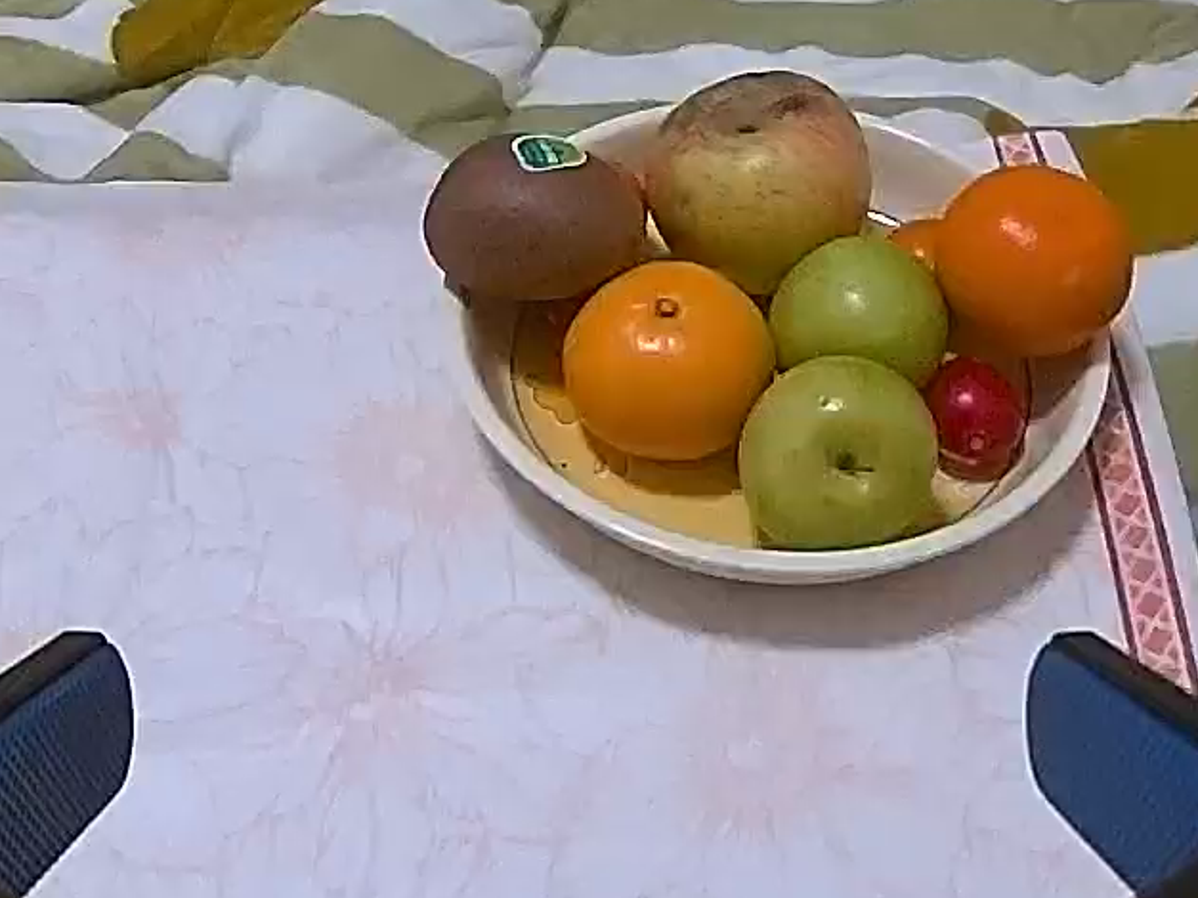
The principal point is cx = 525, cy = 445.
**Question:** Using the camera axes x right, y down, z forward, what are the x, y, z coordinates of the kiwi in cm?
**Answer:** (-1.0, -2.7, 40.4)

**Question:** quick one: x, y, z of the large russet apple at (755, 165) from the camera in cm? axes x right, y down, z forward.
**Answer:** (5.6, -4.4, 42.3)

